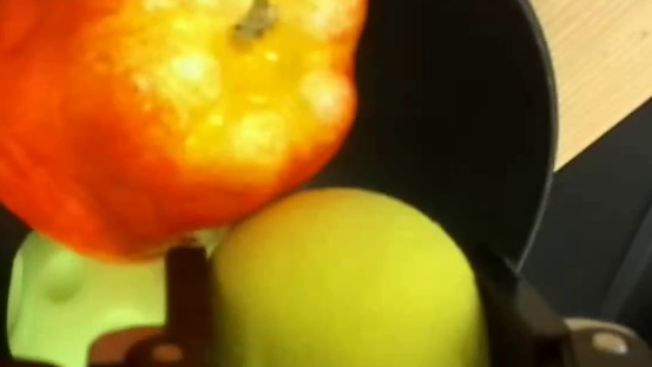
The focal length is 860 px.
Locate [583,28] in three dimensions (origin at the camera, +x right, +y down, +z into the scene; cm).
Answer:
(7.3, -4.4, 27.1)

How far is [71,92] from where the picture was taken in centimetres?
14.3

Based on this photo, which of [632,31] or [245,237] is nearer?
[245,237]

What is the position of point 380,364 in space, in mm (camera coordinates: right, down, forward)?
(9, 29, 138)

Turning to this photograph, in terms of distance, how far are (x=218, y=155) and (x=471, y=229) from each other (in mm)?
83

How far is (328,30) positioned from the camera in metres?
0.157

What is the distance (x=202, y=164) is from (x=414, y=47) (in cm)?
6.9

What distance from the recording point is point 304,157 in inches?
6.24

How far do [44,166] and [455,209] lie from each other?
0.103 m

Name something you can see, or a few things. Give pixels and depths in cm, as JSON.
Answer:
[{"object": "lobed red-orange pepper", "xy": [146, 65], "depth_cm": 14.2}, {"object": "yellow fruit", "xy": [351, 248], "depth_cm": 14.5}]

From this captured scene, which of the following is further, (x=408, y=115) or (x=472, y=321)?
(x=408, y=115)

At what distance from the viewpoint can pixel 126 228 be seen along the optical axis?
0.157 m

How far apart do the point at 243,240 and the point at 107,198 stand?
0.026 m

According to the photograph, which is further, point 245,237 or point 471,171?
point 471,171

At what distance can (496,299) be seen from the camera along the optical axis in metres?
0.148

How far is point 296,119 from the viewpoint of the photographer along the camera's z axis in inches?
6.11

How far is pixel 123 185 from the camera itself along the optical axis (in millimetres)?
150

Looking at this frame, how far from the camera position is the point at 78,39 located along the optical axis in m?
0.142
